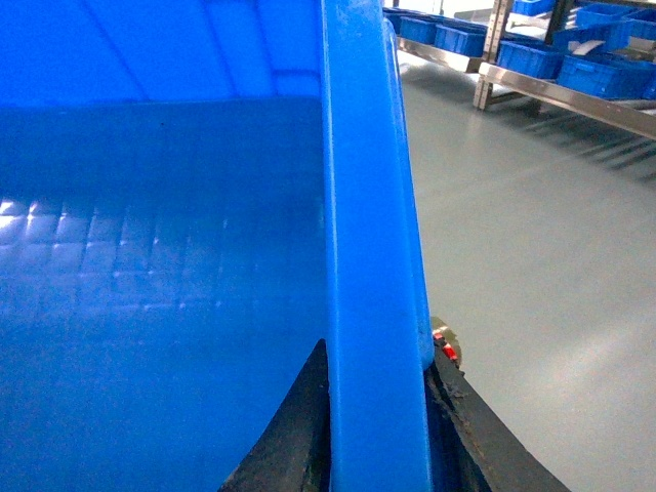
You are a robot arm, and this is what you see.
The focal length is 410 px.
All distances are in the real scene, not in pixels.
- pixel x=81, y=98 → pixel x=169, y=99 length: 5.8 cm.
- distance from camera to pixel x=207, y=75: 25.0 cm.
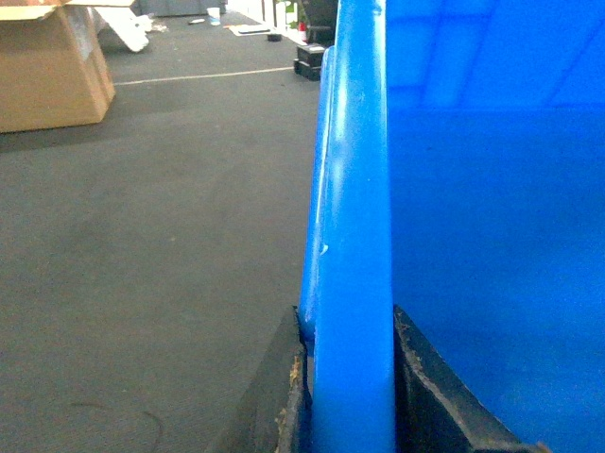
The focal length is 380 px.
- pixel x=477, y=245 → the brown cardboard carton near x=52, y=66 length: 98.0 cm.
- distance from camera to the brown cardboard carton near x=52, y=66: 84.2 cm.
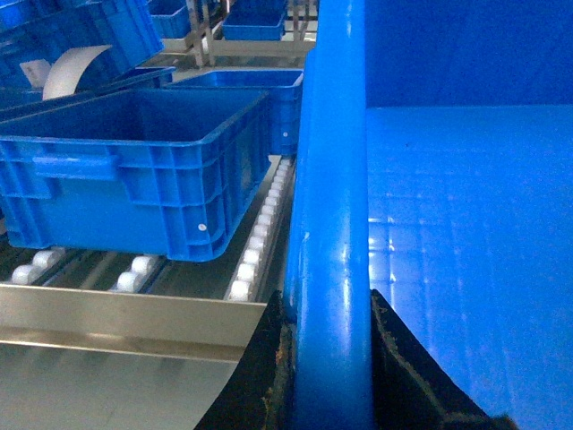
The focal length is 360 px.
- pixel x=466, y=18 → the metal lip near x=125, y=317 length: 44.1 cm.
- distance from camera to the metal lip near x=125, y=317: 42.5 cm.
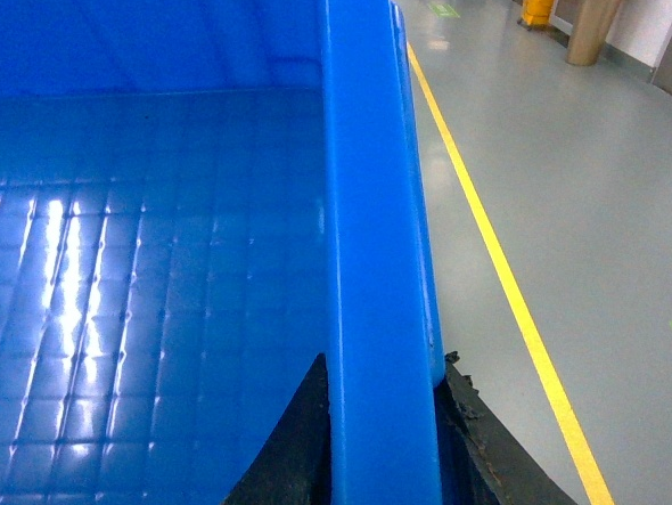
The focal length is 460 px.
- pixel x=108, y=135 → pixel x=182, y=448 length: 18.9 cm.
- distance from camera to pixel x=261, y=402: 22.1 cm.
